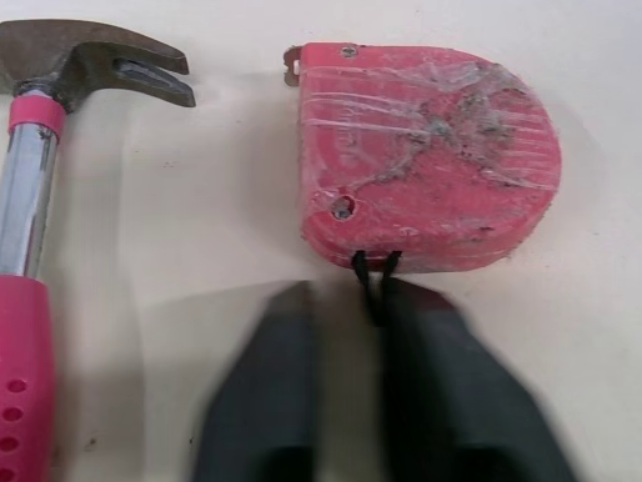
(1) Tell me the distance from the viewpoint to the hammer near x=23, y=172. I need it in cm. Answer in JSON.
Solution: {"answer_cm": 10.4}
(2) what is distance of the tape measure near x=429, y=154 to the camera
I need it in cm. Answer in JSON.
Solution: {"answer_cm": 10.2}
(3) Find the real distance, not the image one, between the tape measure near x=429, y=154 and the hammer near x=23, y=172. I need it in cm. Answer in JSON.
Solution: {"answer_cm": 8.6}
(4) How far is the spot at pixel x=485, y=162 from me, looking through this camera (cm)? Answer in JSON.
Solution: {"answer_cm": 10.2}
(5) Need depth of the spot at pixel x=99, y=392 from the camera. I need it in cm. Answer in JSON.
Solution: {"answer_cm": 9.4}
